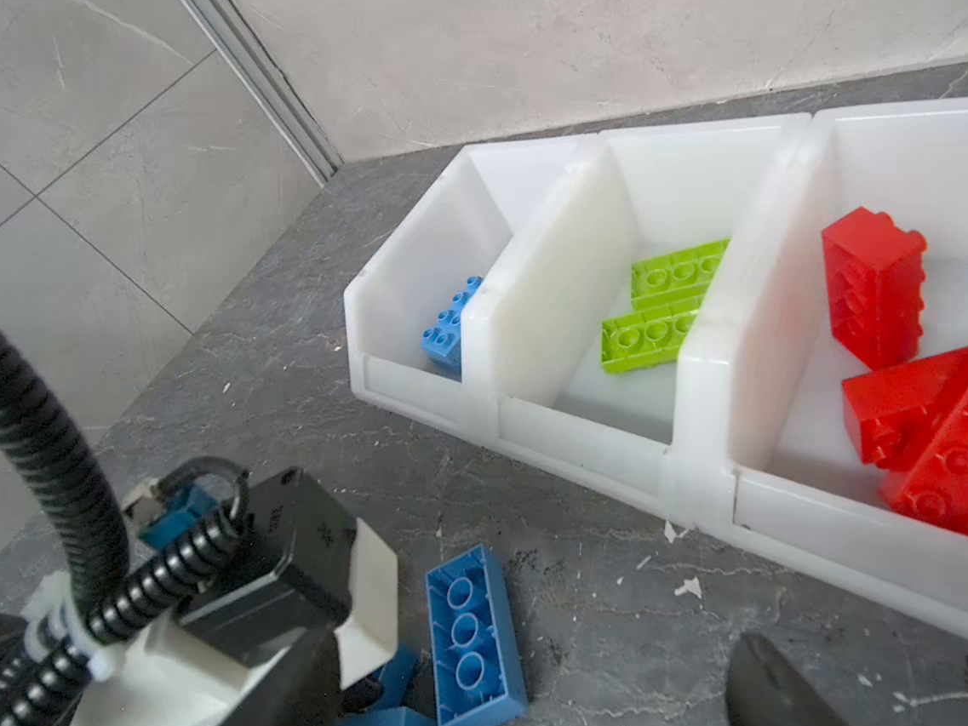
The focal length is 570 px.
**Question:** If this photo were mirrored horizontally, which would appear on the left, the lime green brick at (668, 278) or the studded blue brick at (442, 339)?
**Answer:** the lime green brick

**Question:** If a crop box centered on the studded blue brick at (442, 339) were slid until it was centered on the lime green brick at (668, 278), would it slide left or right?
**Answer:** right

